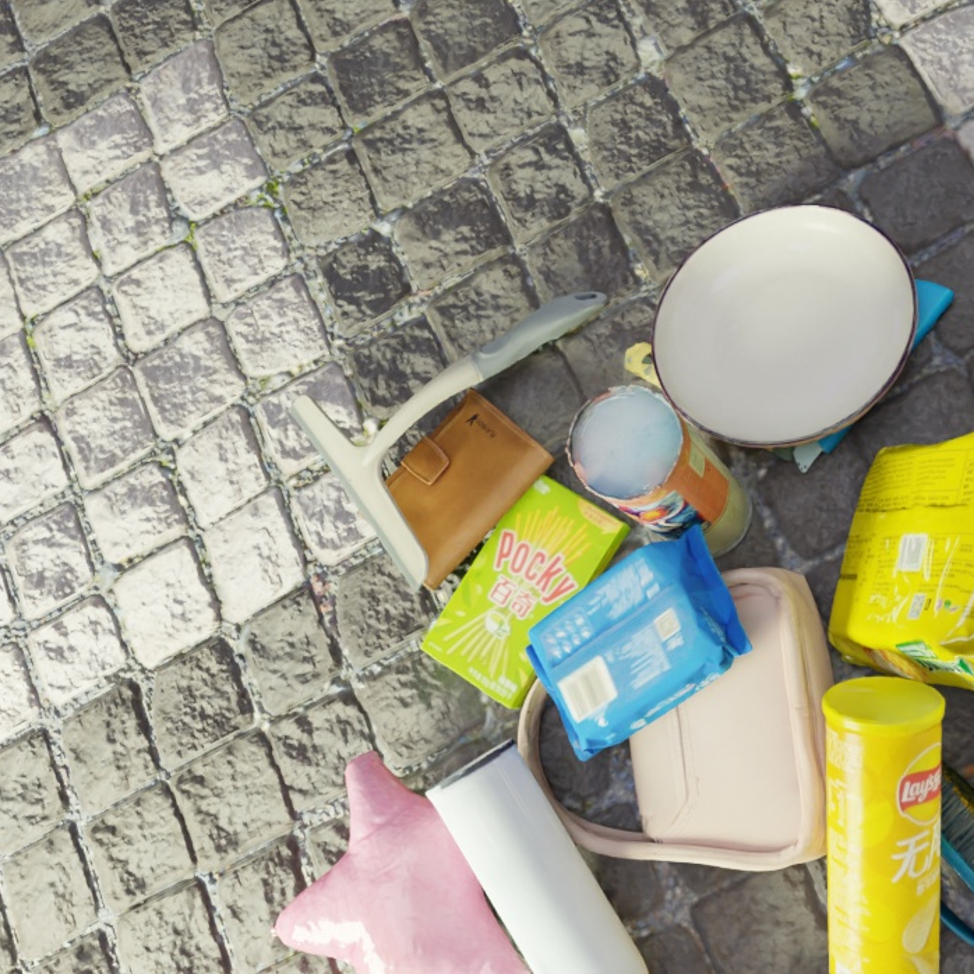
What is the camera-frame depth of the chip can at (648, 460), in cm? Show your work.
Opposite edges: (587, 402), (730, 550)
True span parallel to the image plane ~ 13.3 cm
Span in pixels = sqrt((730 - 587)**2 + (550 - 402)**2) = 206 px
Focal length ~ 1280 px
Depth = focal length * true span / span in pixels = 1280 * 13.3 / 206 = 82.6 cm
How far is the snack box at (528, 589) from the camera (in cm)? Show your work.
Opposite edges: (581, 496), (465, 680)
True span parallel to the image plane ~ 15.8 cm
Span in pixels = sqrt((581 - 465)**2 + (680 - 496)**2) = 218 px
Depth = focal length * true span / span in pixels = 1280 * 15.8 / 218 = 92.8 cm
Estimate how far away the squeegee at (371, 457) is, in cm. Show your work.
Opposite edges: (292, 415), (606, 295)
True span parallel to the image plane ~ 24.9 cm
Span in pixels = sqrt((606 - 292)**2 + (415 - 295)**2) = 336 px
Depth = focal length * true span / span in pixels = 1280 * 24.9 / 336 = 94.9 cm
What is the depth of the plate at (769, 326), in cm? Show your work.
Opposite edges: (653, 327), (916, 326)
True span parallel to the image plane ~ 18.7 cm
Span in pixels = sqrt((916 - 653)**2 + (327 - 326)**2) = 263 px
Depth = focal length * true span / span in pixels = 1280 * 18.7 / 263 = 91.0 cm
